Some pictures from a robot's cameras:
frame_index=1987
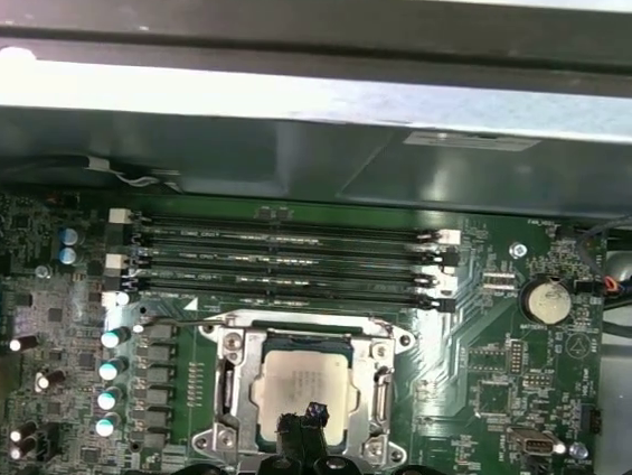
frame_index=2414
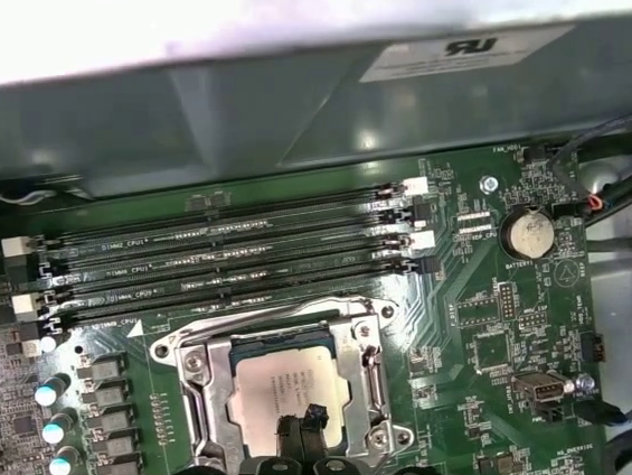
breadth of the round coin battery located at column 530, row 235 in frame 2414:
1 inch
